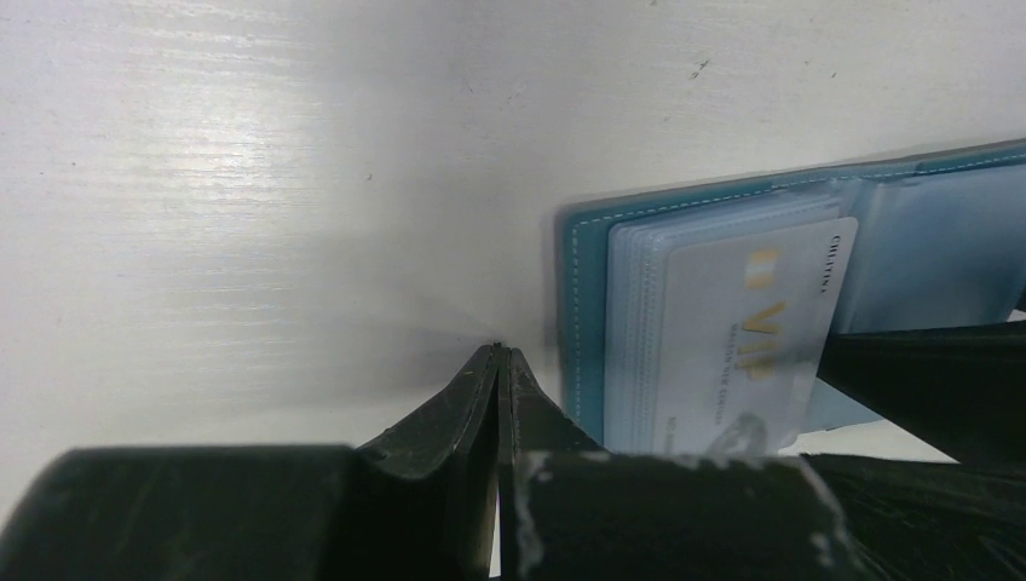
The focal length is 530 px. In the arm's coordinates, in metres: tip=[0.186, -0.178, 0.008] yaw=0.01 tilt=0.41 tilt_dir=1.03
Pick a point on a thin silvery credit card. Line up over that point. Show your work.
Thin silvery credit card: at (753, 285)
Going straight down, the gripper lands at: (502, 350)
Offset right in the image ~ 0.065 m
Offset up in the image ~ 0.021 m
Image right, in the arm's axes = (cos(yaw), sin(yaw)) = (cos(0.01), sin(0.01)) = (1.000, 0.010)
Image up, in the arm's axes = (-sin(yaw), cos(yaw)) = (-0.010, 1.000)
Move = offset right * image right + offset up * image up = 0.065 * (1.000, 0.010) + 0.021 * (-0.010, 1.000) = (0.065, 0.022) m
Goal = tip + move = (0.186, -0.178) + (0.065, 0.022) = (0.251, -0.156) m
Length of the move = sqrt(0.065**2 + 0.022**2) = 0.069 m
Lined up already (within 0.02 m)? 0.069 >= 0.02, so no
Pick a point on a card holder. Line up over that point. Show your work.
Card holder: at (934, 205)
Going straight down, the gripper lands at: (502, 350)
Offset right in the image ~ 0.119 m
Offset up in the image ~ 0.038 m
Image right, in the arm's axes = (cos(yaw), sin(yaw)) = (cos(0.01), sin(0.01)) = (1.000, 0.010)
Image up, in the arm's axes = (-sin(yaw), cos(yaw)) = (-0.010, 1.000)
Move = offset right * image right + offset up * image up = 0.119 * (1.000, 0.010) + 0.038 * (-0.010, 1.000) = (0.119, 0.039) m
Goal = tip + move = (0.186, -0.178) + (0.119, 0.039) = (0.305, -0.139) m
Length of the move = sqrt(0.119**2 + 0.039**2) = 0.125 m
Lined up already (within 0.02 m)? 0.125 >= 0.02, so no
